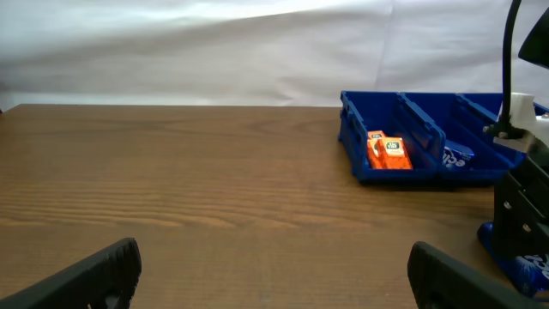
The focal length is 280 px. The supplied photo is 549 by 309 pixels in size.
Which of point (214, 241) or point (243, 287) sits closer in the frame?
point (243, 287)

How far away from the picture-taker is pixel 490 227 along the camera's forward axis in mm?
291

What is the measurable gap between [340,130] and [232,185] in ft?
0.711

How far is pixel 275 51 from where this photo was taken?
53.3 centimetres

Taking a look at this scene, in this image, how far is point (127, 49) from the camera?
1.753 ft

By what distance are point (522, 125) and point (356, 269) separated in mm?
197

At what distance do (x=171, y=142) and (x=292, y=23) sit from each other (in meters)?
0.305

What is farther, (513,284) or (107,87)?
(107,87)

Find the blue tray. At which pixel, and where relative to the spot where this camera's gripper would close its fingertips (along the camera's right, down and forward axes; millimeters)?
(349, 129), offset (121, -75, 321)

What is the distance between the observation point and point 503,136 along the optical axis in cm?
25.8

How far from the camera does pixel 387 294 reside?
25.2 cm

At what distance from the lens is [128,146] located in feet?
1.542

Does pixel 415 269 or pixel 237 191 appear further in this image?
pixel 237 191

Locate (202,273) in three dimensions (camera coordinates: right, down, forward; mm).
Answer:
(-65, 115, 271)

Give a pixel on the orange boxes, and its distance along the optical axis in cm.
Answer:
(390, 154), 38.4 cm

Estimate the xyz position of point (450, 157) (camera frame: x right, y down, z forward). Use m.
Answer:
(0.252, 0.003, 0.381)

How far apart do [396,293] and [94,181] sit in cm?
39.9

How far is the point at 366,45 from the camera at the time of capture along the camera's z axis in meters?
0.525

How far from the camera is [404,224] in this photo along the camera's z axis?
1.061ft
